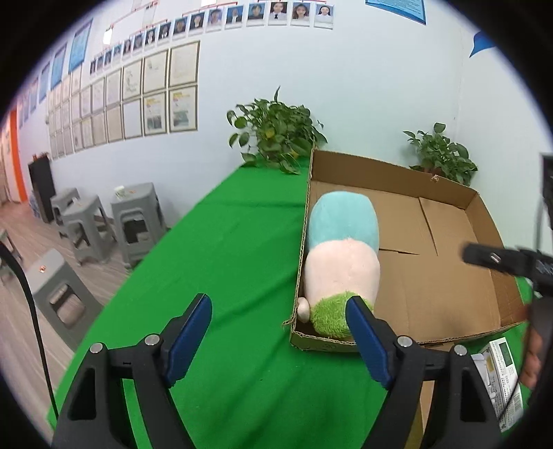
Q: distance between the plush toy seen at [342, 256] and the surface at [281, 323] (cm)? Number only.
Answer: 12.4
distance from camera to the open cardboard box seen at [449, 290] (cm)? Number only.
Answer: 26.0
how much farther is the surface at [283, 174] compared to the plush toy seen at [342, 256]
Answer in cm. Number only.
Answer: 54.4
Estimate the distance between the camera and the surface at [262, 340]. Answer in cm. Number only.
Answer: 23.6
Estimate depth: the surface at [403, 325]. Answer in cm. Number only.
Answer: 22.9
The surface at [360, 142] is how far from the open cardboard box seen at [449, 290] (cm)? Number only.
Answer: 95.6
